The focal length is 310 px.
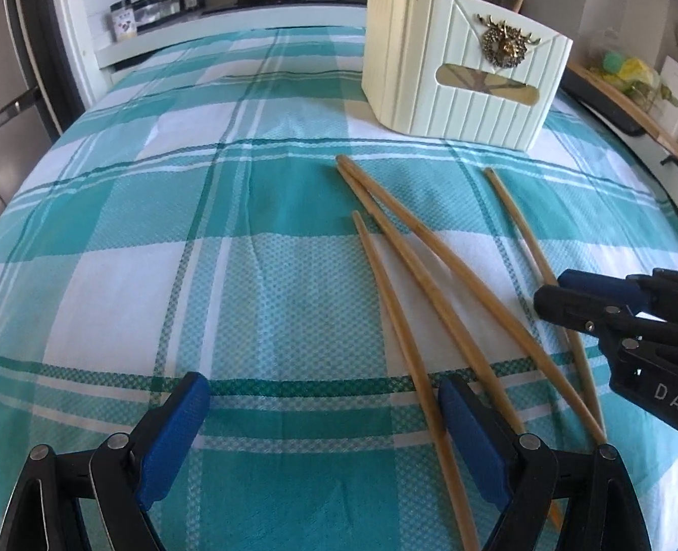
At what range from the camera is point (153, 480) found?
0.058 meters

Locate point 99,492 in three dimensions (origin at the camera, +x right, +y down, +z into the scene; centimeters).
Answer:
(-5.5, 4.9, 4.2)

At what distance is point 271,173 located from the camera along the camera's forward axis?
0.614 feet

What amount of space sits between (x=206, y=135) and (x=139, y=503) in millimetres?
247

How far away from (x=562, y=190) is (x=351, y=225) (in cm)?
19.7

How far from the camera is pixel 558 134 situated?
280 mm

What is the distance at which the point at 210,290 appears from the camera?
136 mm

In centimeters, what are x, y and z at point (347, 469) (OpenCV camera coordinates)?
(0.4, 6.9, 9.6)

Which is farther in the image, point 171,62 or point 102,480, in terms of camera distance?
point 171,62

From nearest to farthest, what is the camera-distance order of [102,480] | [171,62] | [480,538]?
[102,480], [480,538], [171,62]

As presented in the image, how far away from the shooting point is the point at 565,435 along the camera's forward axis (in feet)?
0.329

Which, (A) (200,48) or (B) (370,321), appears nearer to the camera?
(B) (370,321)

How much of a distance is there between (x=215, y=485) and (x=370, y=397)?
0.068 metres

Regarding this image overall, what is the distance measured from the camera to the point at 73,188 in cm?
18.4

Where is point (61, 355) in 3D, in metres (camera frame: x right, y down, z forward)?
(-0.140, 0.039, 0.108)

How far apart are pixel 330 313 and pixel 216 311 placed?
0.051 meters

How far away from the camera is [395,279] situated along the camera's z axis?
14.4 cm

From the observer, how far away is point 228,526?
7.8 cm

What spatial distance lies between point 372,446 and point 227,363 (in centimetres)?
6.5

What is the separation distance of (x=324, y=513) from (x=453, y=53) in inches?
10.48

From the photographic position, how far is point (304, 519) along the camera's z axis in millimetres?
83

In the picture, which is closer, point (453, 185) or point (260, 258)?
point (260, 258)

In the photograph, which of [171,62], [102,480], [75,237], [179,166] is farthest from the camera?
[171,62]
